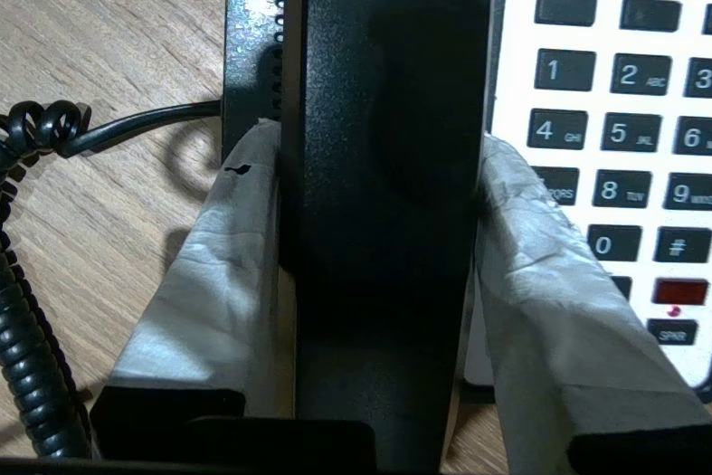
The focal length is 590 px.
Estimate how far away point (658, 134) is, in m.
0.156
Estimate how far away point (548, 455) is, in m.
0.081
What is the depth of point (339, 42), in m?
0.115
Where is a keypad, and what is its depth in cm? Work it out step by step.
Position in the image: (564, 70)
Endpoints: (536, 68), (592, 71)
Apparent size = sqrt((592 - 536)**2 + (71 - 68)**2) = 56 px
True size ~ 1.5 cm
Depth = focal length * true size / apparent size = 590 * 1.5 / 56 = 15.8 cm
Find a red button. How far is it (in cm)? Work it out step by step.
Position in the image: (677, 291)
Endpoints: (655, 291), (707, 291)
Apparent size = 707 - 655 = 52 px
True size ~ 1.5 cm
Depth = focal length * true size / apparent size = 590 * 1.5 / 52 = 17.0 cm
